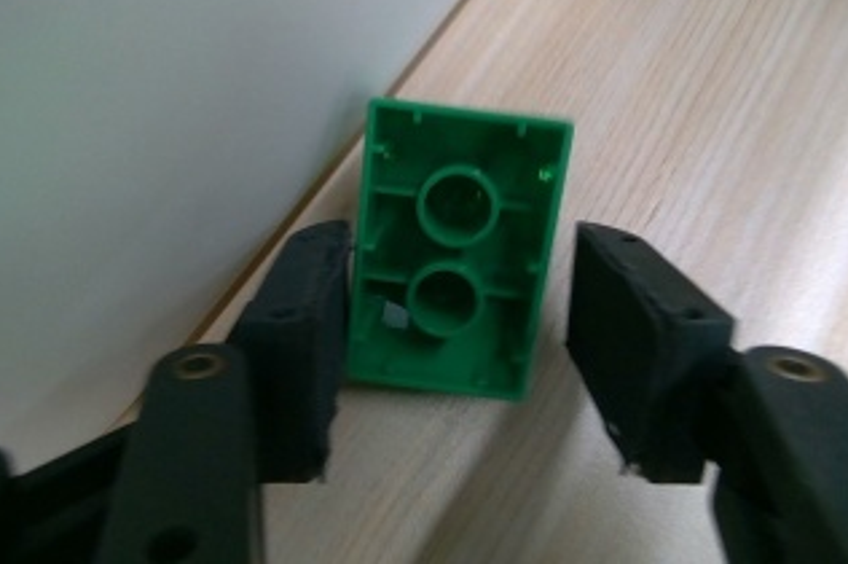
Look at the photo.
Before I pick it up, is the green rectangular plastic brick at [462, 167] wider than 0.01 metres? Yep
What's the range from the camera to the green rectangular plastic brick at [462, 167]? 0.088 metres
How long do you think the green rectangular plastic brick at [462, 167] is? 0.046 metres
